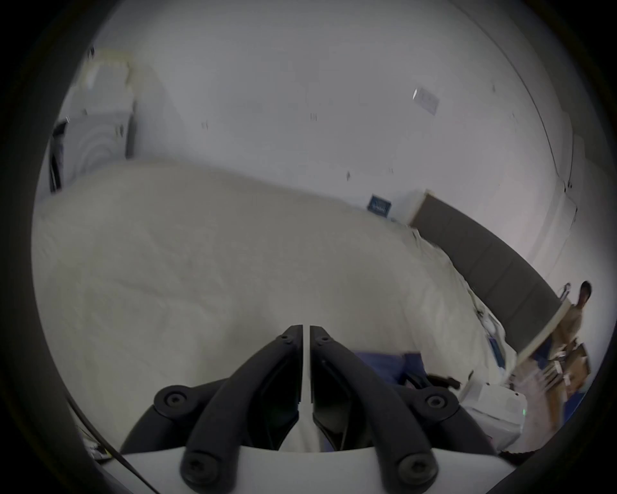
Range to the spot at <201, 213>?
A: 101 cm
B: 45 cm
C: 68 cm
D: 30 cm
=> B
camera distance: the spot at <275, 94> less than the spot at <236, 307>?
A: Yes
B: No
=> B
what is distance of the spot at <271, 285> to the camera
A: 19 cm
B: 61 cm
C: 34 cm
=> C
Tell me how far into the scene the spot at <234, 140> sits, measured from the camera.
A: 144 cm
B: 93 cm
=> B
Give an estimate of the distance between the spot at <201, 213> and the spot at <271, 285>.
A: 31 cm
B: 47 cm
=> A
